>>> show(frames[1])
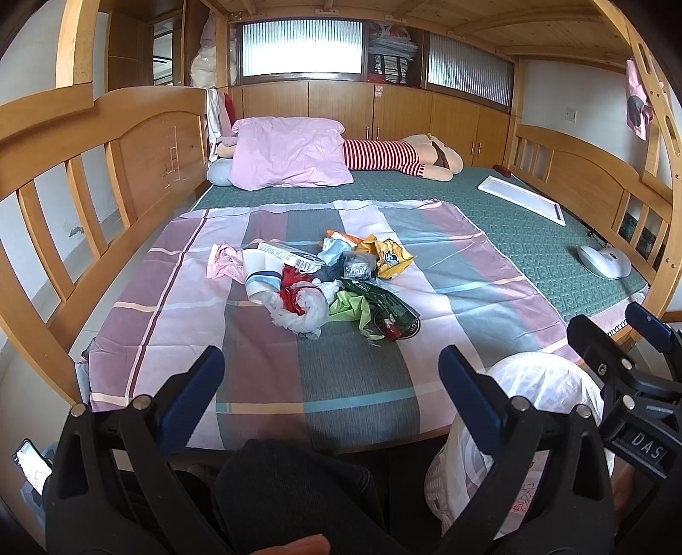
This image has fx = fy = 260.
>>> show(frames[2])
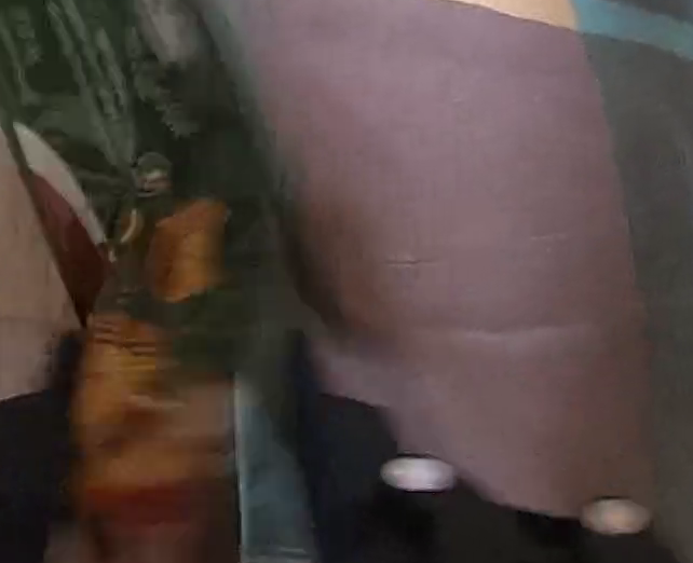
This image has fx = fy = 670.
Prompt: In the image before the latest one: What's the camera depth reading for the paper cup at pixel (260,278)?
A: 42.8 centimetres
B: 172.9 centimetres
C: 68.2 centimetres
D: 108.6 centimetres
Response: A: 42.8 centimetres

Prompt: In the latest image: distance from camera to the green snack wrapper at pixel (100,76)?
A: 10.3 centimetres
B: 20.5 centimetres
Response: A: 10.3 centimetres

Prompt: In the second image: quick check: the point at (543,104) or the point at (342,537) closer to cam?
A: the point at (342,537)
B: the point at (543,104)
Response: A: the point at (342,537)

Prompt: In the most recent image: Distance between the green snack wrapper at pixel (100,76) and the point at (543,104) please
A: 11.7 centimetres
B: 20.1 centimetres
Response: A: 11.7 centimetres

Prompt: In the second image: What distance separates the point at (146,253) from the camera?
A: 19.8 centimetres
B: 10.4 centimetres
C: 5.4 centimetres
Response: B: 10.4 centimetres

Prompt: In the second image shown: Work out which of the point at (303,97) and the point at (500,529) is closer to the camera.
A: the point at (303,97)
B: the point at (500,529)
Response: B: the point at (500,529)

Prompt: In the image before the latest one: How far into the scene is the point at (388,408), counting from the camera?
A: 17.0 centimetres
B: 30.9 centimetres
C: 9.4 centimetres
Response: B: 30.9 centimetres

